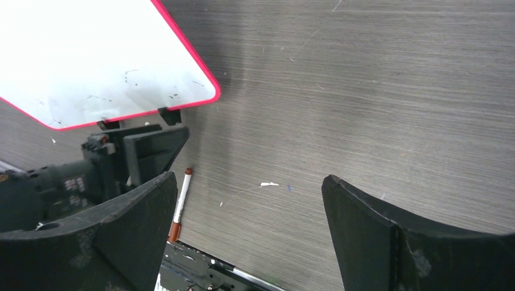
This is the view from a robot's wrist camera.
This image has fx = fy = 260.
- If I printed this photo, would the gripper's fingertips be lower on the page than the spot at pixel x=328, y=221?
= no
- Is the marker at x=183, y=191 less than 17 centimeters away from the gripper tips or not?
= no
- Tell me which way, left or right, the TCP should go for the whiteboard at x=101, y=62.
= left
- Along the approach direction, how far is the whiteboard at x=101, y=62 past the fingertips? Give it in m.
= 0.206
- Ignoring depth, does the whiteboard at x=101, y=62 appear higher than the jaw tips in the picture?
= yes
